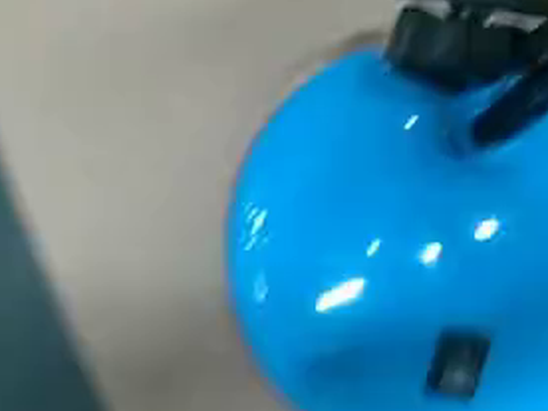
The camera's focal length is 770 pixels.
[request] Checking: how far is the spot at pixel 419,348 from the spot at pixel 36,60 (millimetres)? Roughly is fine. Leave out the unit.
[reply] 148
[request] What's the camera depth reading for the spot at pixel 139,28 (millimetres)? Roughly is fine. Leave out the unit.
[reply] 248
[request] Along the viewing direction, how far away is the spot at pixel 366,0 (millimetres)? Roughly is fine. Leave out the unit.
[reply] 256
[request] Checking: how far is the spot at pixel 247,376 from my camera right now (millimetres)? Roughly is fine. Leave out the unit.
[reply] 232
